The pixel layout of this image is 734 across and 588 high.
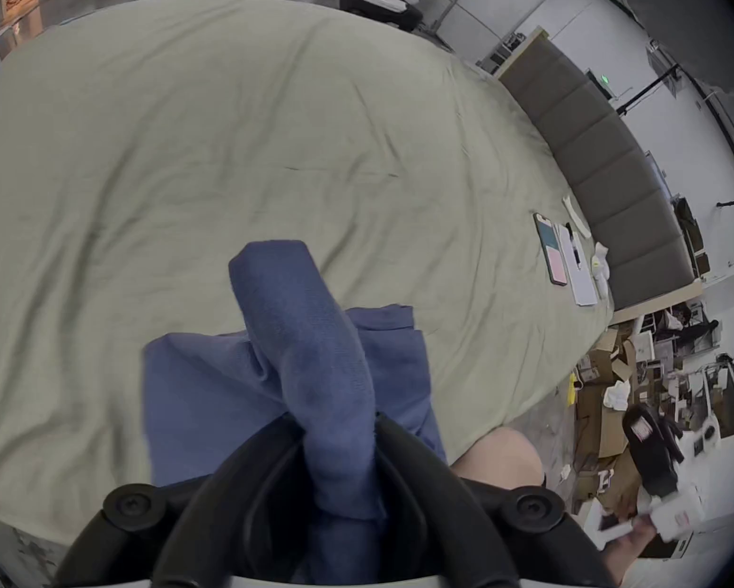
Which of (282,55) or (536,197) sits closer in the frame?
(282,55)

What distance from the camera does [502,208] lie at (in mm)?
450

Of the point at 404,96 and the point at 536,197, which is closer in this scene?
the point at 404,96

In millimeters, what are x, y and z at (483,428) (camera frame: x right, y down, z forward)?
(150, 168, 294)

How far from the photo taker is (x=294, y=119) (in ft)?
0.962

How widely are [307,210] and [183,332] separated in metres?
0.168

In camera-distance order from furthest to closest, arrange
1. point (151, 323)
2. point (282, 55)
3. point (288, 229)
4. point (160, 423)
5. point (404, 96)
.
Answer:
point (404, 96), point (282, 55), point (288, 229), point (151, 323), point (160, 423)

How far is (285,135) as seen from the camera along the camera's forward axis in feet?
0.914

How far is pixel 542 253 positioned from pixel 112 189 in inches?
27.49

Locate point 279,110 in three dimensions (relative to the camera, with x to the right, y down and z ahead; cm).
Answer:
(-10.9, -24.3, 28.7)

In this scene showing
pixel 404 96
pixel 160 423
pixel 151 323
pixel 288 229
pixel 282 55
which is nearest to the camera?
pixel 160 423

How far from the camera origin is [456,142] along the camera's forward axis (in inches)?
17.81

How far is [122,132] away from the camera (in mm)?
182

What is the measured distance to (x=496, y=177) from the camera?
48.2 centimetres

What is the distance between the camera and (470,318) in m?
0.324

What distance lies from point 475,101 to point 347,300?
743 millimetres

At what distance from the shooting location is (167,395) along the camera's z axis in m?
0.140

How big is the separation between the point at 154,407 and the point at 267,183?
0.232m

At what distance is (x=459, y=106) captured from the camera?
0.536m

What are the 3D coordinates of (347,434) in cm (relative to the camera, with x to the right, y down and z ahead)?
(-0.5, 4.2, 7.3)

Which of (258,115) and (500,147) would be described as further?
(500,147)

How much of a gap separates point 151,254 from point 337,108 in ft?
1.064

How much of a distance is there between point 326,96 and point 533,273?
18.27 inches
